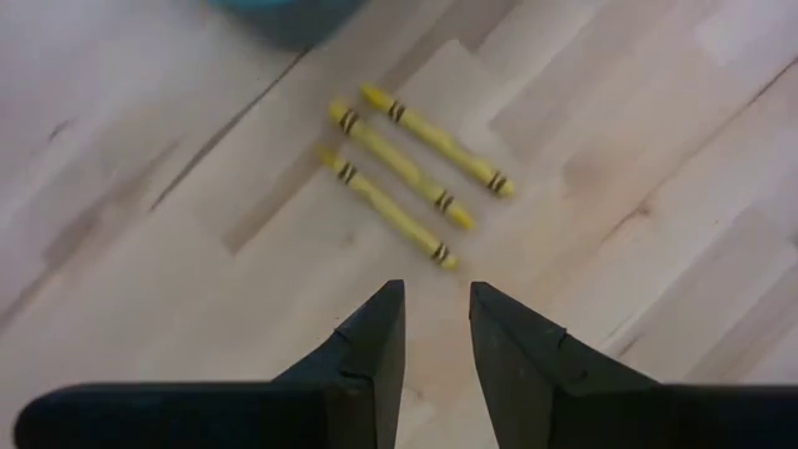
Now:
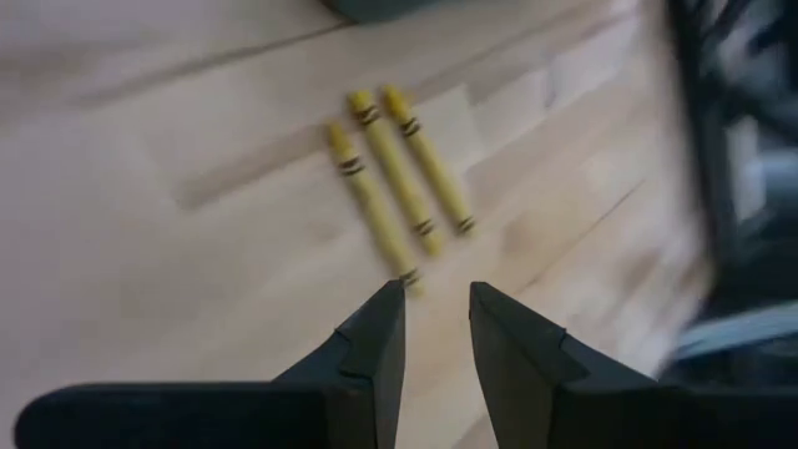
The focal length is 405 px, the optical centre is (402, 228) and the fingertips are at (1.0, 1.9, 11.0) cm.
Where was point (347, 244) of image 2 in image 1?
[370, 240]
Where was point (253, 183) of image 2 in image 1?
[272, 217]
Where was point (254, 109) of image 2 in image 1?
[254, 159]
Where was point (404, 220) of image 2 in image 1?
[420, 201]
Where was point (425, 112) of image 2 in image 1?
[411, 90]
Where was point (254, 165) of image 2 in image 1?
[270, 204]
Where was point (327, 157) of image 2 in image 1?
[326, 173]
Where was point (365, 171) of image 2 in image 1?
[358, 173]
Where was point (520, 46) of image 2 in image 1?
out of view
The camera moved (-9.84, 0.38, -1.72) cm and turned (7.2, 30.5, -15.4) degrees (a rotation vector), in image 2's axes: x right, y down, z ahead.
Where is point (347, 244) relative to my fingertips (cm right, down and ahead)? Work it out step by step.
In image 1: (370, 240)
Lens distortion: small
Without the rotation = (370, 240) rotated by (-7.2, -30.5, 15.4) degrees = (108, 255)
Disparity in x = 108 - 347 = -239 px
Pixels from centre = 108 - 402 = -294 px
Depth = (focal length × move right - pixels from centre × move ahead) / disparity = (405 × (-9.84) - (-294) × (-1.72)) / (-239) = (-3985.2 - 505.68) / (-239) = -4490.88 / (-239) = 18.8 cm
Right of the camera = (x - centre x) × depth / focal length = (347 - 402) × 18.8 / 405 = -2.6 cm
Down from the camera = (y - centre y) × depth / focal length = (244 - 228) × 18.8 / 405 = 0.7 cm
Offset = (right, down, depth) - fingertips = (-2.6, 0.7, 18.8) - (1.0, 1.9, 11.0) = (-3.6, -1.2, 7.8) cm
If I closed now, would that point be between the fingertips? no
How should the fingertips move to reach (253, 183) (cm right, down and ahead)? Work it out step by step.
In image 1: (272, 217)
Lens distortion: small
Without the rotation = (272, 217) rotated by (-7.2, -30.5, 15.4) degrees = (-44, 188)
Disparity in x = -44 - 253 = -297 px
Pixels from centre = -44 - 402 = -446 px
Depth = (focal length × move right - pixels from centre × move ahead) / disparity = (405 × (-9.84) - (-446) × (-1.72)) / (-297) = (-3985.2 - 767.12) / (-297) = -4752.32 / (-297) = 16.0 cm
Right of the camera = (x - centre x) × depth / focal length = (253 - 402) × 16.0 / 405 = -5.9 cm
Down from the camera = (y - centre y) × depth / focal length = (183 - 228) × 16.0 / 405 = -1.8 cm
Offset = (right, down, depth) - fingertips = (-5.9, -1.8, 16.0) - (1.0, 1.9, 11.0) = (-6.9, -3.7, 5.0) cm
If I closed now, would that point be between the fingertips? no
